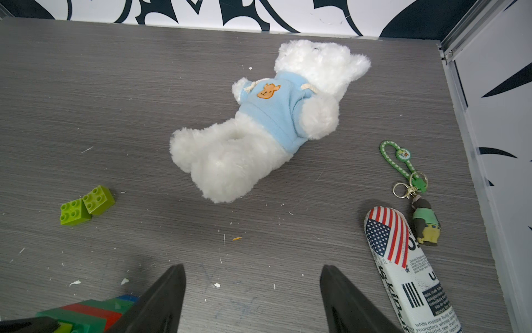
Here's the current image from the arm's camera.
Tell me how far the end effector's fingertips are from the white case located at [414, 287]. approx. 0.245 m
